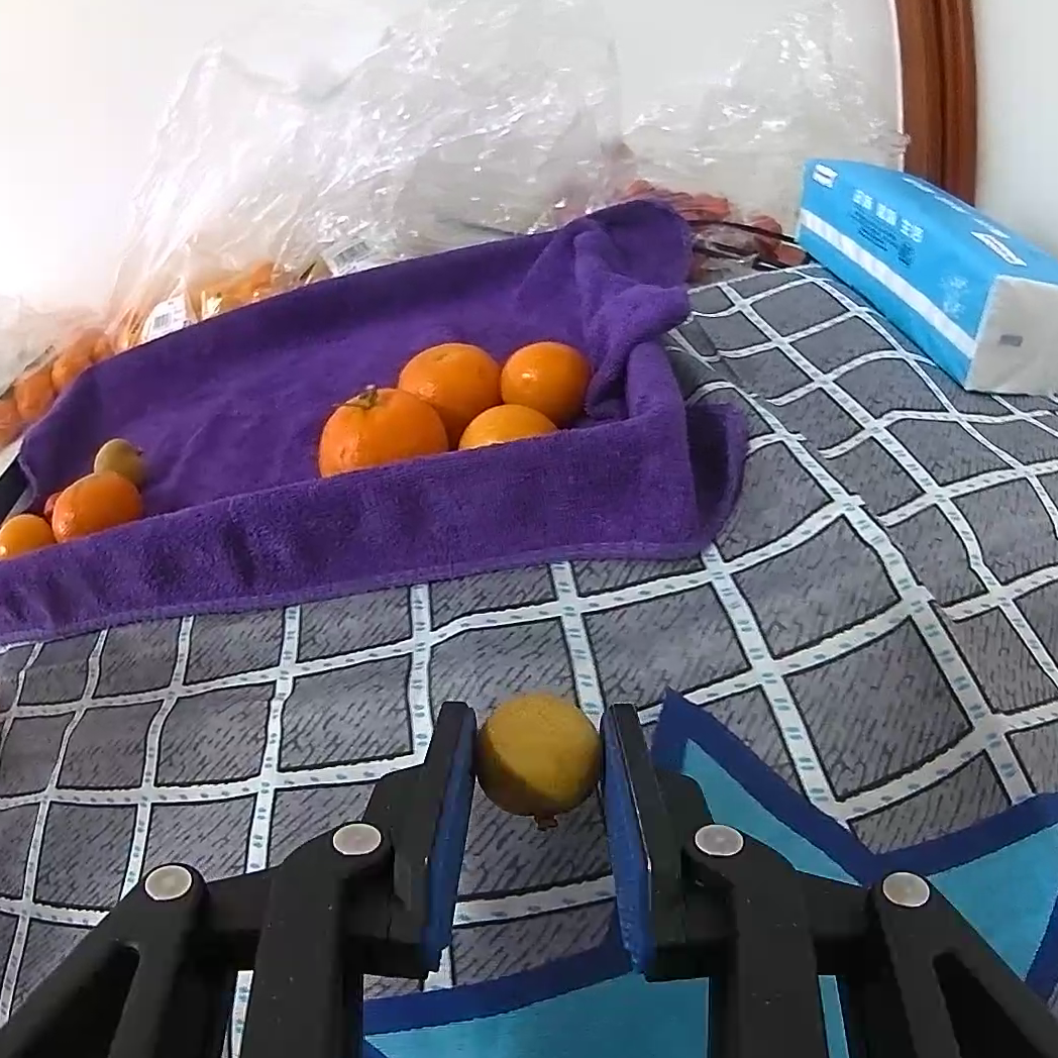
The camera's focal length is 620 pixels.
**Relative to the camera, where is the blue tissue pack? Axes are x right, y down, z forward; units are cm.**
(16.6, -10.0, 17.4)

